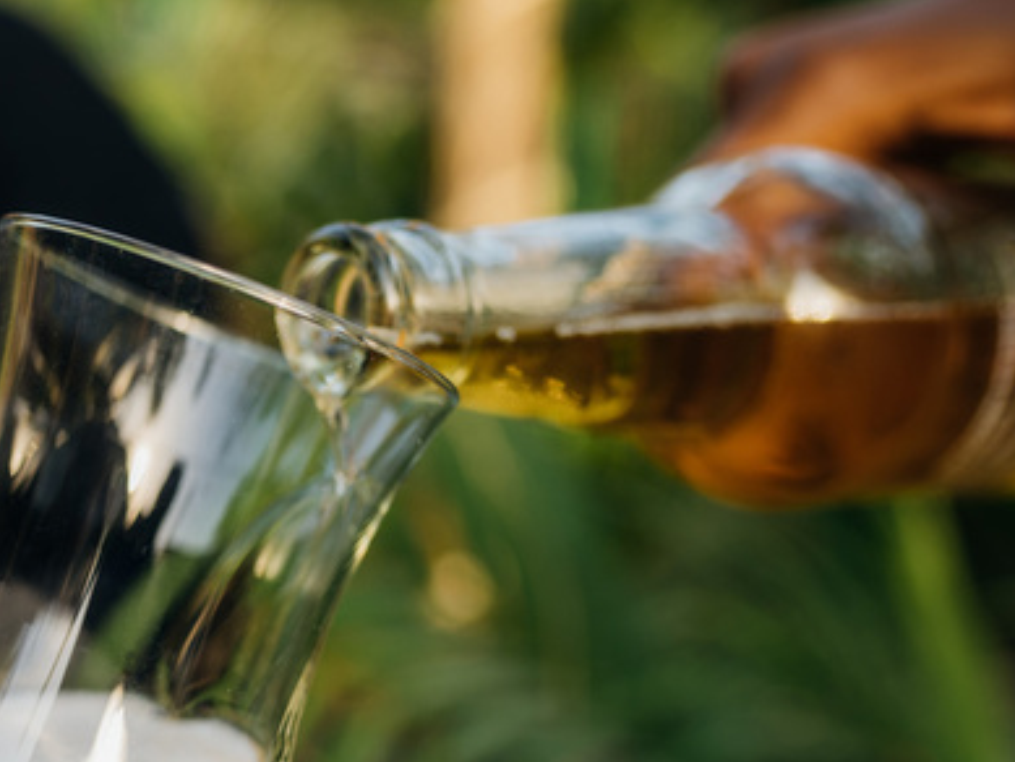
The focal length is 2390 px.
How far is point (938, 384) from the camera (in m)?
0.465
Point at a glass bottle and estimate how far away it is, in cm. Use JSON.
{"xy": [747, 330], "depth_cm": 43.2}
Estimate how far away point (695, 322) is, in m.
0.421
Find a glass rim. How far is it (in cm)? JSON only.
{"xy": [238, 285], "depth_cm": 34.1}
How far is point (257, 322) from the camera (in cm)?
34.7
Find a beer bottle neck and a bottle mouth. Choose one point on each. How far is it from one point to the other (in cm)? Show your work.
Beer bottle neck: at (525, 275), depth ≈ 39.4 cm
Bottle mouth: at (350, 277), depth ≈ 38.7 cm
Gap in the image plane ≈ 2.9 cm
Depth gap = 39.4 - 38.7 = 0.7 cm
Total distance = √(gap in the image plane² + depth gap²) = √(2.9² + 0.7²) = 3.0 cm
